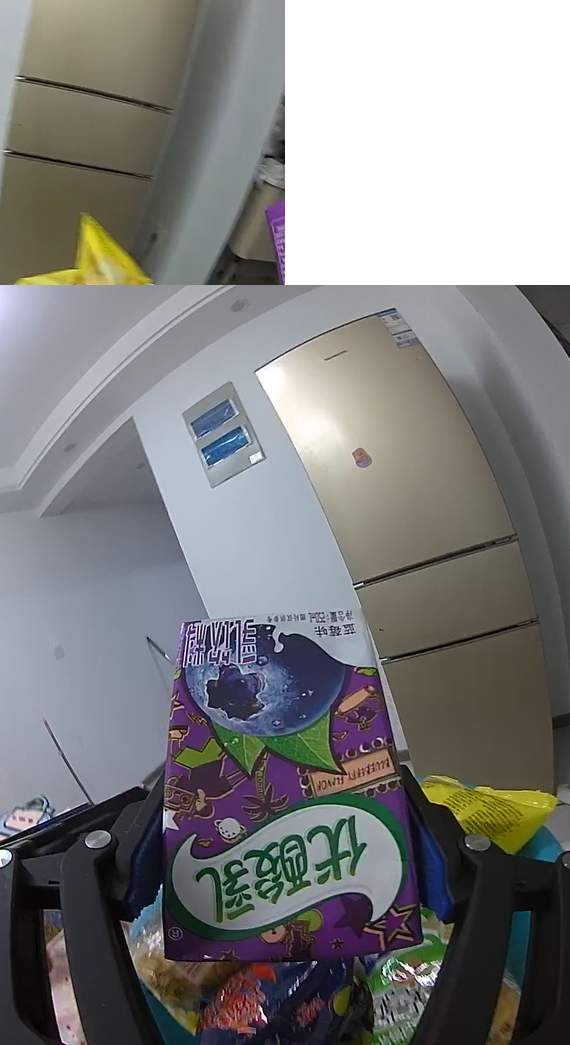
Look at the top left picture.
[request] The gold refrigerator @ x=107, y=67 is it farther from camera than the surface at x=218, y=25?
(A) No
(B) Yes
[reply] A
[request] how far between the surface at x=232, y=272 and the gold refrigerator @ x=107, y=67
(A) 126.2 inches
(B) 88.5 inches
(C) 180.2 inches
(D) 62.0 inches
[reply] D
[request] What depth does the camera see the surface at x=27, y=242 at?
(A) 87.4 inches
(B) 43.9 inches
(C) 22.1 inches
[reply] B
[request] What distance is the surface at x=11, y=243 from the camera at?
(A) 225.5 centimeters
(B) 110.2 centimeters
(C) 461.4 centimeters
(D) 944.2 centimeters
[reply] B
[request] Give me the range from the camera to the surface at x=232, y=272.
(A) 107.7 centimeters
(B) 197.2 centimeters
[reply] B
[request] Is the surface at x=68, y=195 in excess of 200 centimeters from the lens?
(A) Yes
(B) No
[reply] B
